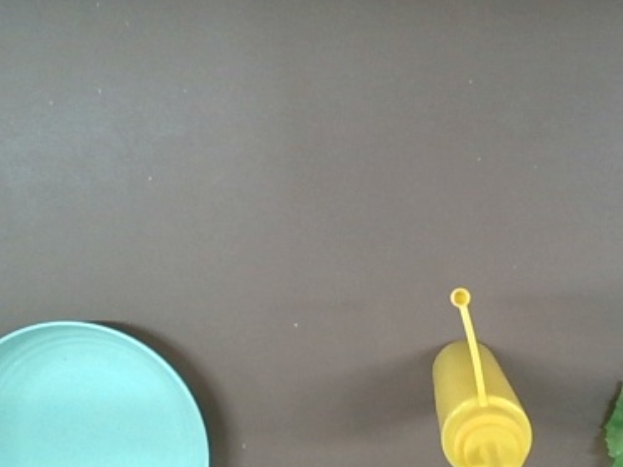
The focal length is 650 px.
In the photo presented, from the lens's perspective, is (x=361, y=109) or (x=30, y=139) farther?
(x=30, y=139)

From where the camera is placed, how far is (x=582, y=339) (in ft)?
1.470

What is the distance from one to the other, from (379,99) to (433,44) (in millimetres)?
53

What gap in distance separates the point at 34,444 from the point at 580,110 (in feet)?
1.556

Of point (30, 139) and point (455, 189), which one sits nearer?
point (455, 189)

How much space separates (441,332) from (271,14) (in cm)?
25.7

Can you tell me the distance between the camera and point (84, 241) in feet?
1.635

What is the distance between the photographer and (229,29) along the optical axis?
1.557ft

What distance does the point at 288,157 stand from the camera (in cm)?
47.3

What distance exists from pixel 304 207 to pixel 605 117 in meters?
0.221

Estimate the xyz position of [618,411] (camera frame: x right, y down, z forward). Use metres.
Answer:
(0.225, 0.130, 0.444)

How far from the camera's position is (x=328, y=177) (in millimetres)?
469

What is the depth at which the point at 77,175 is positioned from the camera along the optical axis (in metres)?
0.497

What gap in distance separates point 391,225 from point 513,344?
0.124 meters

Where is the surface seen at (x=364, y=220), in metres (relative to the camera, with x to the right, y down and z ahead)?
(0.039, -0.009, 0.467)

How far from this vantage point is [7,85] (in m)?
0.501

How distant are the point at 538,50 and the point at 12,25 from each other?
0.376 meters

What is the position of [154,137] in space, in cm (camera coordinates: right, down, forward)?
(-11.2, -6.9, 48.6)

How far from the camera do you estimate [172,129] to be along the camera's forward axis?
1.589ft

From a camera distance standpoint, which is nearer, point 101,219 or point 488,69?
point 488,69

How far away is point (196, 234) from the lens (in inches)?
19.11
